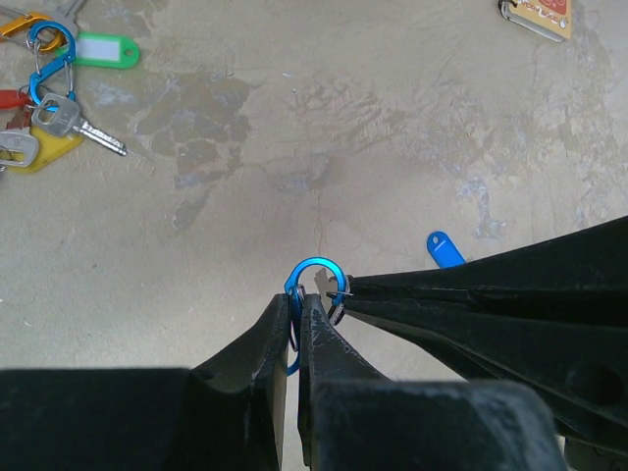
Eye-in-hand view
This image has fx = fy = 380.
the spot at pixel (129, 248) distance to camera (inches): 9.4
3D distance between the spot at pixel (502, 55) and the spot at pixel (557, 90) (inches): 2.8
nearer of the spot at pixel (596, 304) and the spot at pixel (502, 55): spot at pixel (596, 304)
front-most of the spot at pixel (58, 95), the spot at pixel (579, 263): spot at pixel (579, 263)
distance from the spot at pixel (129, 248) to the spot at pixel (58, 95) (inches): 4.0
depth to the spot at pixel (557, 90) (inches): 14.7
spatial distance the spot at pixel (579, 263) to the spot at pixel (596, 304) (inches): 0.4
